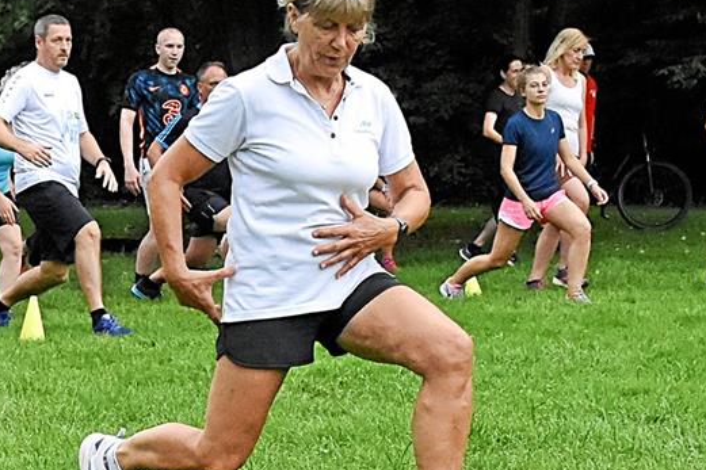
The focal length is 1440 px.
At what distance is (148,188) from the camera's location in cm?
461

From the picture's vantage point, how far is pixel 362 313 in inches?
179

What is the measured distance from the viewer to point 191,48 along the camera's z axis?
1974 cm

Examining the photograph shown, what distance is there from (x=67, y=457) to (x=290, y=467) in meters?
0.97

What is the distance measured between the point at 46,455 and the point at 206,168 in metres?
1.99

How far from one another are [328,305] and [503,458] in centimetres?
164

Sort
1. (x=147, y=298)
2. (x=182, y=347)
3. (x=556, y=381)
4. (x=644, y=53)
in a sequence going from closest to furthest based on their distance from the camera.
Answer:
(x=556, y=381), (x=182, y=347), (x=147, y=298), (x=644, y=53)

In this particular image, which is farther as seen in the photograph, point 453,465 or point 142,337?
point 142,337

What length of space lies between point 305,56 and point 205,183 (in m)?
6.89

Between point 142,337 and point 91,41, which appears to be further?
point 91,41

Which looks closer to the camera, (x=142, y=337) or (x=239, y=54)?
(x=142, y=337)

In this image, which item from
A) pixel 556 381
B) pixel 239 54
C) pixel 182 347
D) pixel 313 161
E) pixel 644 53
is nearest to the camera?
pixel 313 161

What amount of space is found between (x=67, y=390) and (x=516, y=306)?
415cm

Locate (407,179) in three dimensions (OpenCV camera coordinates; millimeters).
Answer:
(185, -189, 4923)

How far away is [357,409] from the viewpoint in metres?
6.94

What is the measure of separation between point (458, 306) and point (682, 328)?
1919 millimetres

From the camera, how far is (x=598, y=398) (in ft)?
23.2

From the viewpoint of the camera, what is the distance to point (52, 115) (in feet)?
31.7

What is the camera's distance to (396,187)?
16.3 ft

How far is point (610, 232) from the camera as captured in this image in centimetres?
1784

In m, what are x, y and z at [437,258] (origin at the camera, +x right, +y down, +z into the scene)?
(0.89, 0.24, 15.29)

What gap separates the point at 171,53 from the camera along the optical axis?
37.9 ft

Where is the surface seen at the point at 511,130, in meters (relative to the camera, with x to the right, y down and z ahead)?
(1.20, -0.79, 10.96)
